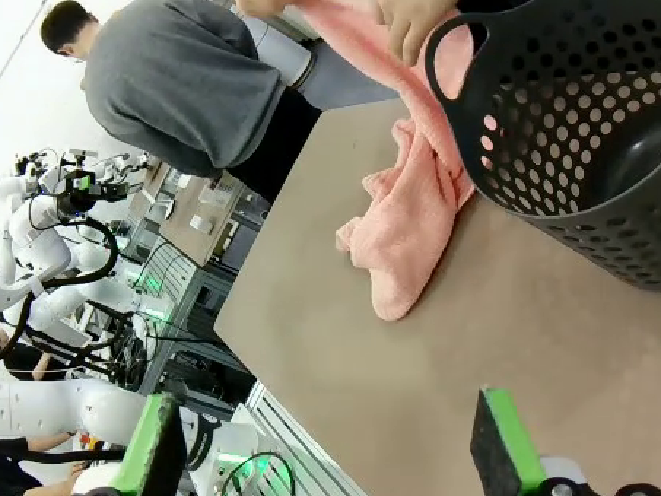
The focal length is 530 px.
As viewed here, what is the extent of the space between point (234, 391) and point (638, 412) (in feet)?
8.12

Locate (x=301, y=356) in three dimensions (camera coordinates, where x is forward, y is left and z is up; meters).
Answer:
(0.858, 0.048, -0.179)

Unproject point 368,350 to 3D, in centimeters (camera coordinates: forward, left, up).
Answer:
(72.7, -5.4, -14.3)

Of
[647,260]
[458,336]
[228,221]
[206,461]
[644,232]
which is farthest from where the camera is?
[228,221]

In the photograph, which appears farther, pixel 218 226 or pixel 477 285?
pixel 218 226

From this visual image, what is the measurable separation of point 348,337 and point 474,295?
0.23m

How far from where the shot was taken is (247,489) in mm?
1038

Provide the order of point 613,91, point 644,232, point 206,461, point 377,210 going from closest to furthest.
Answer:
point 644,232, point 613,91, point 377,210, point 206,461

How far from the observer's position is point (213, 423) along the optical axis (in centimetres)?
106.9

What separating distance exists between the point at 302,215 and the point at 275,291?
17.2 cm

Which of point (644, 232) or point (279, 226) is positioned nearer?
point (644, 232)

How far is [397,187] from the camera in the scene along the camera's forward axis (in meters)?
0.69

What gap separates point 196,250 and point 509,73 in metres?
1.50

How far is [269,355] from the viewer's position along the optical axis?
0.95 meters

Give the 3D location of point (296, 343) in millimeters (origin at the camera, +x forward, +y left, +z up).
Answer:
(889, 57, -163)

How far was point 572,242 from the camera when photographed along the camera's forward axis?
36.1 cm

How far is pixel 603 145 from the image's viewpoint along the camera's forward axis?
491mm

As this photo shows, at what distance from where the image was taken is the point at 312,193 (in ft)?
3.62

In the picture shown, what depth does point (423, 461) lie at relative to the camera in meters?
0.55

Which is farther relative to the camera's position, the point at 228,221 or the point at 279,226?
the point at 228,221

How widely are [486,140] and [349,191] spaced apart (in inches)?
21.99

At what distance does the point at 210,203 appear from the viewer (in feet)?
6.16

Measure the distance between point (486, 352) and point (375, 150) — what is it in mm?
514
